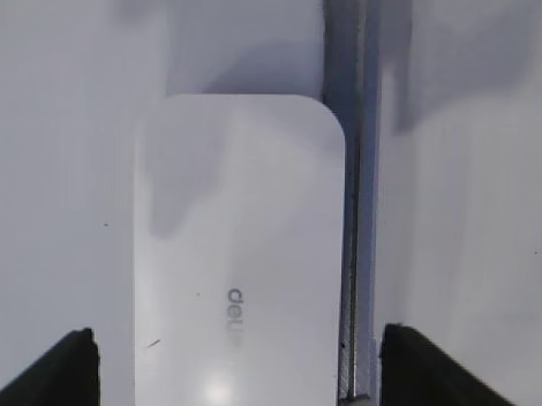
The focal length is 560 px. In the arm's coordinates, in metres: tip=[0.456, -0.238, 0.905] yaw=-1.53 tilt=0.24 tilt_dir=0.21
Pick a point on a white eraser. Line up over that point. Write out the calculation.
White eraser: pixel (240, 179)
Where the gripper would land: (239, 296)
Offset right in the picture ≈ 0.000 m
Offset up in the picture ≈ 0.035 m
Picture right, in the arm's axes = (cos(yaw), sin(yaw)) = (cos(-1.53), sin(-1.53)) = (0.041, -0.999)
Picture up, in the arm's axes = (-sin(yaw), cos(yaw)) = (0.999, 0.041)
Move = offset right × picture right + offset up × picture up = 0.000 × (0.041, -0.999) + 0.035 × (0.999, 0.041) = (0.035, 0.001) m
Goal = tip + move = (0.456, -0.238) + (0.035, 0.001) = (0.491, -0.237) m
Distance to move = √(0.035² + 0.001²) = 0.035 m
Lined up already (within 0.02 m)? 0.035 ≥ 0.02, so no
